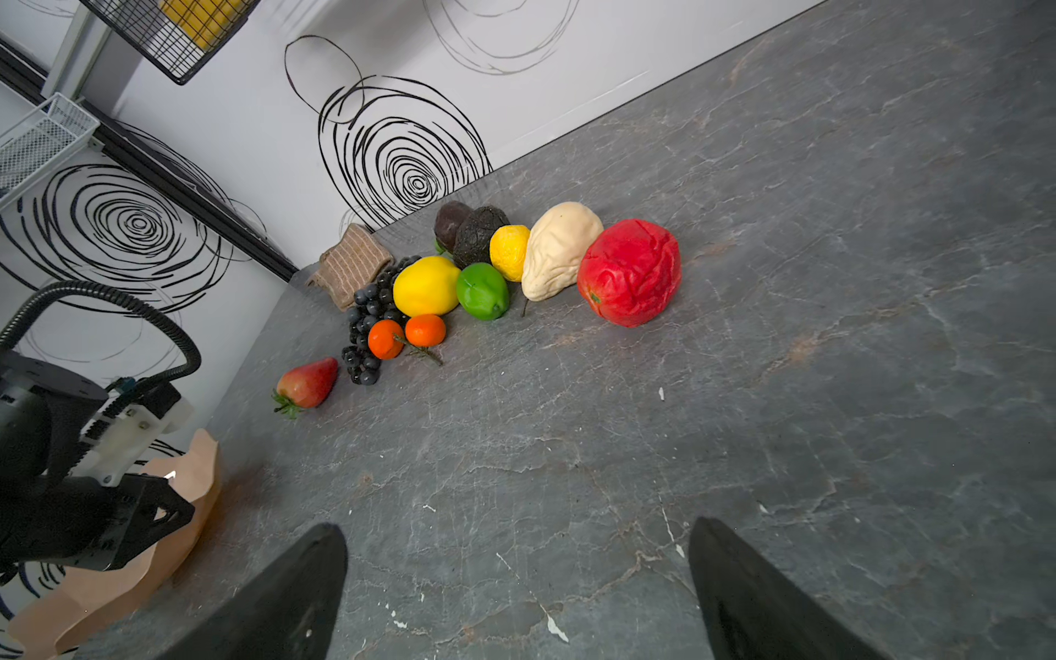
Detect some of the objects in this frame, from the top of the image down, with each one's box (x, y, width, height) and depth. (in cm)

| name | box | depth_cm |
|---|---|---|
| dark avocado | [435, 201, 37, 51] | 45.2 |
| beige wrinkled fruit | [522, 202, 82, 99] | 31.5 |
| dark avocado | [452, 205, 57, 63] | 40.6 |
| red pomegranate | [578, 219, 103, 108] | 25.0 |
| brown striped cloth bag | [309, 223, 84, 88] | 66.7 |
| yellow lemon | [490, 225, 40, 57] | 36.8 |
| yellow lemon | [393, 256, 68, 61] | 40.3 |
| green lime | [456, 262, 53, 58] | 36.2 |
| small orange tangerine | [406, 314, 40, 34] | 39.7 |
| small orange tangerine | [368, 320, 37, 40] | 42.5 |
| red strawberry | [272, 358, 66, 61] | 45.8 |

